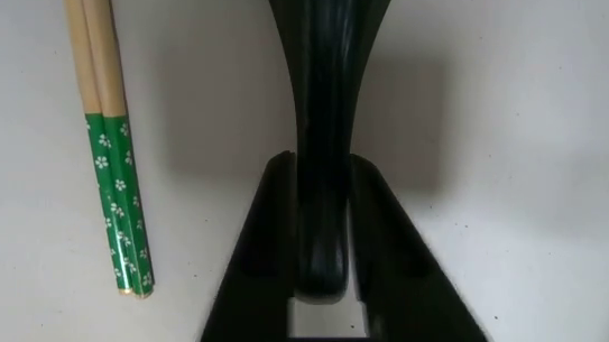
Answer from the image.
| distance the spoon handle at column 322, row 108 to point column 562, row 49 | 0.09 metres. |
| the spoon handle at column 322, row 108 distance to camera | 0.11 metres. |
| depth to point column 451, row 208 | 0.14 metres. |
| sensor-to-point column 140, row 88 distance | 0.13 metres. |
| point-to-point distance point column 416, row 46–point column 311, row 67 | 0.05 metres. |
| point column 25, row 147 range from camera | 0.14 metres. |
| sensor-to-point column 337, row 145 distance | 0.11 metres. |
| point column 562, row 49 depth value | 0.13 metres. |
